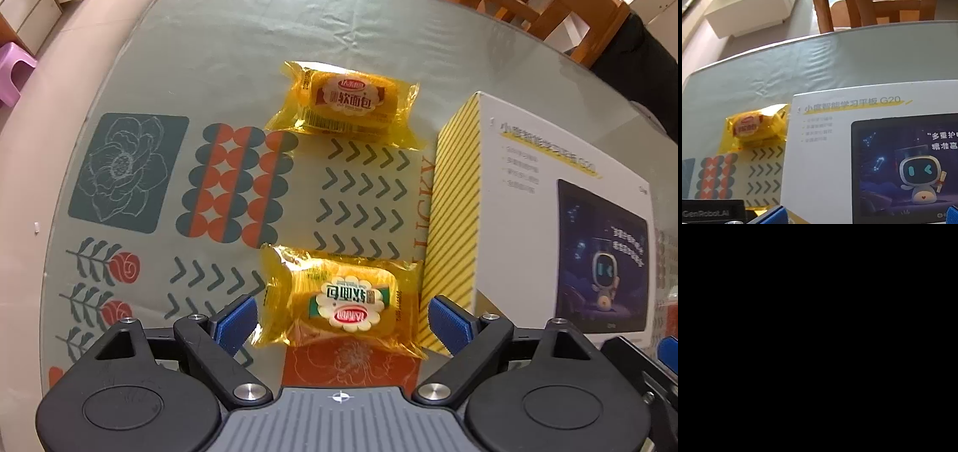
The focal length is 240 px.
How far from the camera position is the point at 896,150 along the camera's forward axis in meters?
0.222

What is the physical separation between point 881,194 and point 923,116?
0.299 ft

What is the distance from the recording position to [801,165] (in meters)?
0.239

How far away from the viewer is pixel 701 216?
13.6 cm

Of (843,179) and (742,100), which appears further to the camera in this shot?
(742,100)

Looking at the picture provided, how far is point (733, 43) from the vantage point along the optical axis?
202.5cm

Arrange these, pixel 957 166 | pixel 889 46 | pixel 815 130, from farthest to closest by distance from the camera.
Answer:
1. pixel 889 46
2. pixel 815 130
3. pixel 957 166

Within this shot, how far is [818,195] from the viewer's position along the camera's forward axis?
0.216 m

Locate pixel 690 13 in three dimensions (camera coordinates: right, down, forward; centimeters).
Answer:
(-149.8, -114.6, 238.2)

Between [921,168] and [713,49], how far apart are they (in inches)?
90.05

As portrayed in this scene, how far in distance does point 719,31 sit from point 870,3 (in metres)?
1.773

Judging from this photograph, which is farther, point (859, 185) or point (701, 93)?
point (701, 93)

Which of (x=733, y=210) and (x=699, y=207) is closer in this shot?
(x=699, y=207)

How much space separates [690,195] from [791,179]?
22.3 cm

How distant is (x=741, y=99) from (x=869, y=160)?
0.935ft

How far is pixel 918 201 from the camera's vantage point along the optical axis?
18.8cm

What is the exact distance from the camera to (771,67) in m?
0.457

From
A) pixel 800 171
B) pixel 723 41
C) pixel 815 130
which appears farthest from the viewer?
pixel 723 41

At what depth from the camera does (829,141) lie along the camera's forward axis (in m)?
0.246

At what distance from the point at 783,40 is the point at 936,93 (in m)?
1.710

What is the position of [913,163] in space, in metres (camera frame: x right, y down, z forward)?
(0.084, 0.045, 0.210)

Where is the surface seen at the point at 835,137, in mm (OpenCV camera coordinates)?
(15, 26, 248)

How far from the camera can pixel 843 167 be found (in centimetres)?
22.6
